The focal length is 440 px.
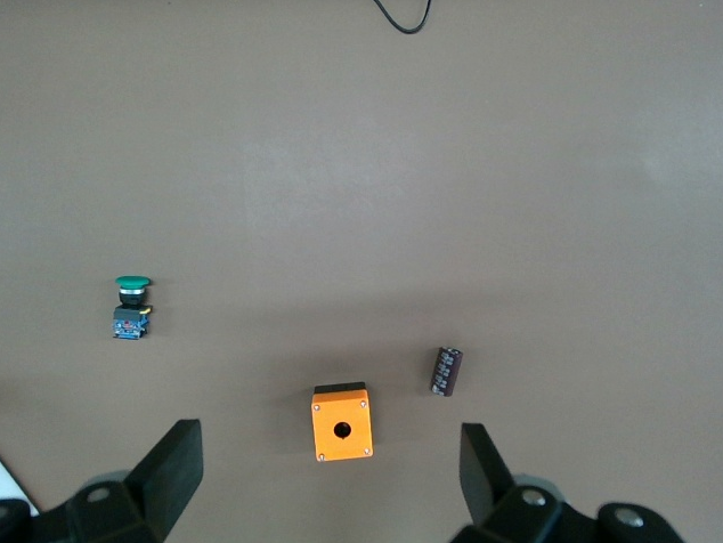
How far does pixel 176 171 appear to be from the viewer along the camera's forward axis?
0.572 m

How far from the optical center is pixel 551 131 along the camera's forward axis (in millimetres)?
591

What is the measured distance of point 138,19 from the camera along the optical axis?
21.64 inches

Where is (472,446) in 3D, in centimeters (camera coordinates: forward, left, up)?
(12.9, -3.3, -5.2)

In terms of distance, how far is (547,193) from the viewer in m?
0.600

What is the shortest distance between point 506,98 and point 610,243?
24.8 cm

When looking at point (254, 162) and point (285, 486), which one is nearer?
point (254, 162)

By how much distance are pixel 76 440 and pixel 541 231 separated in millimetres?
701

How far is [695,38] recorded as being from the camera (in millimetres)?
588

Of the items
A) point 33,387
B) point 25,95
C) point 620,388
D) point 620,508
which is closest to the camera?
point 620,508

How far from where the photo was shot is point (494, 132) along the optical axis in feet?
1.928

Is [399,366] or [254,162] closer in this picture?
[254,162]

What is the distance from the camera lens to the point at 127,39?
0.552 meters

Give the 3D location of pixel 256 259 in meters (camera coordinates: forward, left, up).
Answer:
(0.589, 0.140, 0.016)

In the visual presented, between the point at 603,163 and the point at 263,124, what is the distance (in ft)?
1.514

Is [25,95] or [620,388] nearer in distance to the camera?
[25,95]

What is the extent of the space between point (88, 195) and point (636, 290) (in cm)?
75.8

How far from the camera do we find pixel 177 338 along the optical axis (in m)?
0.595

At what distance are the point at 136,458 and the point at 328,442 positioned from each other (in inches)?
11.04

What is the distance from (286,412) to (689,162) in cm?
66.0

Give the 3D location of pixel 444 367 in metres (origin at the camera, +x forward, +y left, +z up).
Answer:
(0.595, -0.112, -0.130)

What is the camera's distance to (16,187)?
564 mm

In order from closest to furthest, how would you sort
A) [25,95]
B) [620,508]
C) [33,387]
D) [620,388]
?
[620,508] → [25,95] → [33,387] → [620,388]
